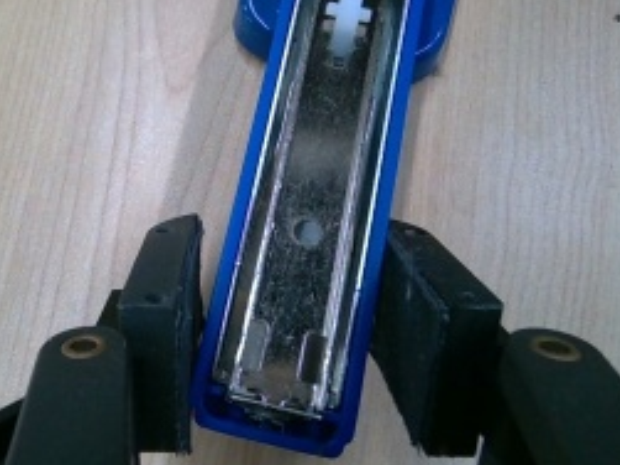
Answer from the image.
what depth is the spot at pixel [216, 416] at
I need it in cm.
7.5 cm
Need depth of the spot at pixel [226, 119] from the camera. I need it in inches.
5.0 in
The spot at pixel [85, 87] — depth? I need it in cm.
12.6 cm
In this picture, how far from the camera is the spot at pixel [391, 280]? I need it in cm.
8.7 cm
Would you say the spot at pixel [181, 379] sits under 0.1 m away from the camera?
yes
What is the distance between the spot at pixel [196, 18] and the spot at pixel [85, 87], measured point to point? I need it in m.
0.033 m
